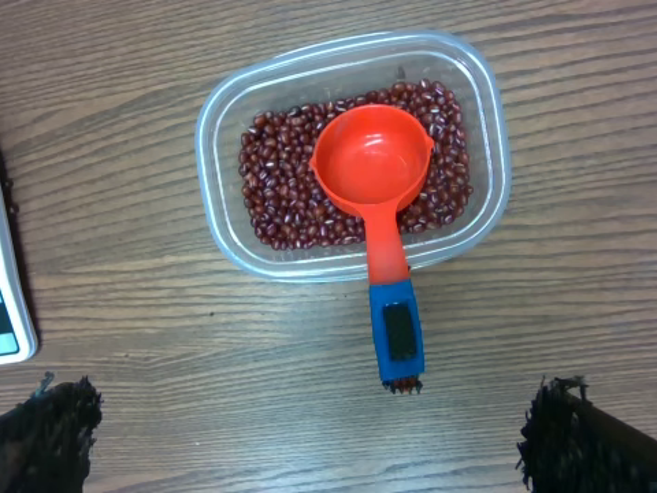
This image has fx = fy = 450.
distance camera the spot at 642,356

Its depth is about 287 millimetres.

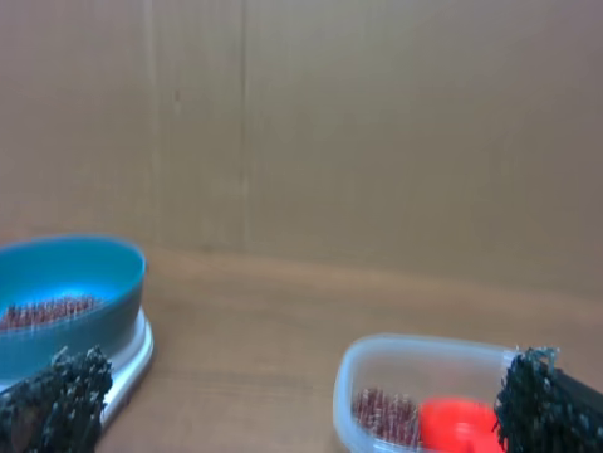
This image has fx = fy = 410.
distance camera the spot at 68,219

Its depth is about 688 millimetres.

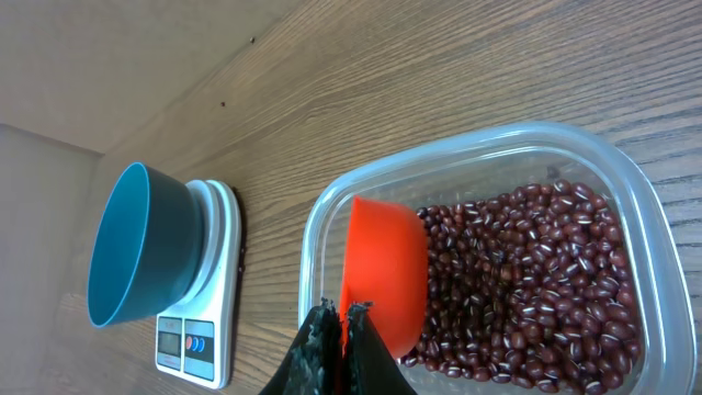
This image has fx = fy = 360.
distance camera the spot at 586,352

Its depth is about 136 millimetres.

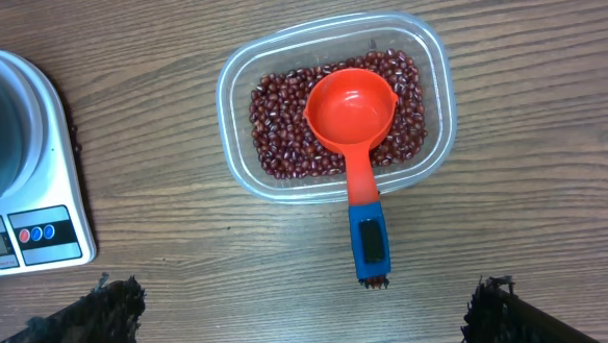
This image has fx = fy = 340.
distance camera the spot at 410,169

Its depth is about 224 millimetres.

